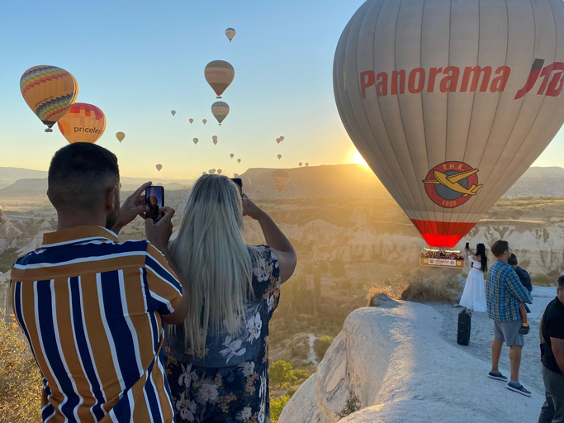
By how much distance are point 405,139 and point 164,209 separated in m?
10.6

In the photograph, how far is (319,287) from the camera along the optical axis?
36.8 m

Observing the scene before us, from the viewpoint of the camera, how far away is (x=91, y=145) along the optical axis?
1.52m

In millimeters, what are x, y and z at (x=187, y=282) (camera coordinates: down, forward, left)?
(310, 1829, 416)

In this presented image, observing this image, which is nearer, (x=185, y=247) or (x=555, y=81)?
(x=185, y=247)

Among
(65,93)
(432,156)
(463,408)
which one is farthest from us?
(65,93)

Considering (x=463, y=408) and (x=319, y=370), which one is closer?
(x=463, y=408)

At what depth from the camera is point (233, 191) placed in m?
1.96

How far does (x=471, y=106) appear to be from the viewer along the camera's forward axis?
10.6 metres

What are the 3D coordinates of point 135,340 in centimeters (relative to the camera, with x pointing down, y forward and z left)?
(42, 136, 48)

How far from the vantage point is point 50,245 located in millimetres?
1405

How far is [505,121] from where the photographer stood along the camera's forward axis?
10.6m

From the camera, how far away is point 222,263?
180cm

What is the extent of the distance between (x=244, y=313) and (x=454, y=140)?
10529mm

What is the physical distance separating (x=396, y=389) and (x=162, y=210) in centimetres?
449

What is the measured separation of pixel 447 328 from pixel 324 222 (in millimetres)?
44858

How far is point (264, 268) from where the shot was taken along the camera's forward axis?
6.37 ft

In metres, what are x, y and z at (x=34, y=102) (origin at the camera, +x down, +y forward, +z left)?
(-5.27, 20.17, 12.02)

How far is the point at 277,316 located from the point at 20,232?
130 ft

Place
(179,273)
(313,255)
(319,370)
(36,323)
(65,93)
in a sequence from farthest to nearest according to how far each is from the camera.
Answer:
(313,255) → (65,93) → (319,370) → (179,273) → (36,323)

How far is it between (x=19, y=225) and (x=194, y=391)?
66095 millimetres

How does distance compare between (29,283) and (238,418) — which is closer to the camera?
(29,283)

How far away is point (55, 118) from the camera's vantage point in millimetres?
20551
